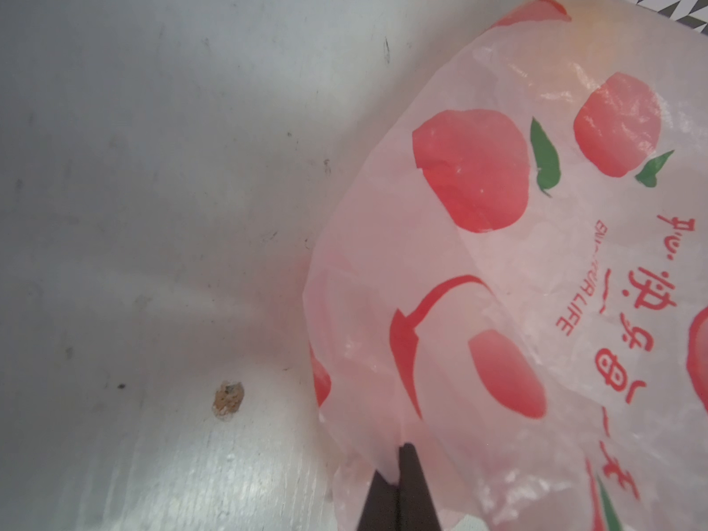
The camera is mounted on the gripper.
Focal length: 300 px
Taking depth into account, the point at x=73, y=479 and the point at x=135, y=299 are 0.05 meters apart.
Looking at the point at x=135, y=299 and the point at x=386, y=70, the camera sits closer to the point at x=135, y=299.
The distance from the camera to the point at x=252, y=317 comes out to 0.12 meters.
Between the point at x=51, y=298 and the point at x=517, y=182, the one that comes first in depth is the point at x=51, y=298.
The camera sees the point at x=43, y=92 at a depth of 0.09 meters.
